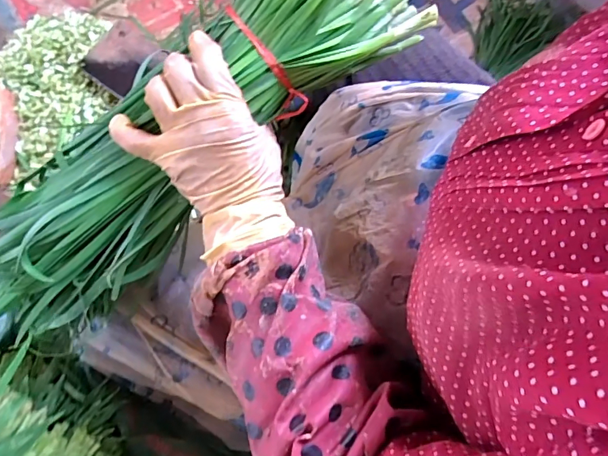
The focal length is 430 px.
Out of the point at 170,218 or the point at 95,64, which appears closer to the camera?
the point at 170,218

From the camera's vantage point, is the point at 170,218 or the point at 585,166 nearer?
the point at 585,166

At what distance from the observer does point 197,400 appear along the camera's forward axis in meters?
0.399

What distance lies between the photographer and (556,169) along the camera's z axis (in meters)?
0.192

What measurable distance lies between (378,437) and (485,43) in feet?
3.064

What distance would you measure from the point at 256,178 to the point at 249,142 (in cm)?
2.5

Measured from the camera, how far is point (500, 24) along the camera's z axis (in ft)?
3.052

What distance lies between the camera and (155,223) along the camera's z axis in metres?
0.336

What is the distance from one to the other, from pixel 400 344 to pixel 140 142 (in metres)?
0.234

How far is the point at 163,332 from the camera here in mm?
407

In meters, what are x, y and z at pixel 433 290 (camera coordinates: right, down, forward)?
(0.069, 0.032, 0.232)

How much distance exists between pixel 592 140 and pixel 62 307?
15.33 inches

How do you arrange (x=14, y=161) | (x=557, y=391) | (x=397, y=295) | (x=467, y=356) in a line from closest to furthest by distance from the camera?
1. (x=557, y=391)
2. (x=467, y=356)
3. (x=397, y=295)
4. (x=14, y=161)

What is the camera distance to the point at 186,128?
0.916 ft

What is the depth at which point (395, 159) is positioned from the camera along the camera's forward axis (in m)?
0.374

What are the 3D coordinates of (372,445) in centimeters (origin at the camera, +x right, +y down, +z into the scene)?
(3.4, 11.0, 22.6)

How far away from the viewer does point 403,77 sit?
18.17 inches

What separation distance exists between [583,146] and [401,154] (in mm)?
180

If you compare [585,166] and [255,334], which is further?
[255,334]

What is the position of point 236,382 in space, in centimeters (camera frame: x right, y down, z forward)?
(-4.4, 9.8, 27.9)

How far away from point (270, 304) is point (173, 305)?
187 mm

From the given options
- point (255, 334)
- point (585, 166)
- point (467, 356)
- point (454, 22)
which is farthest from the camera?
point (454, 22)

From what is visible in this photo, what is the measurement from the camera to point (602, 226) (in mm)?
169
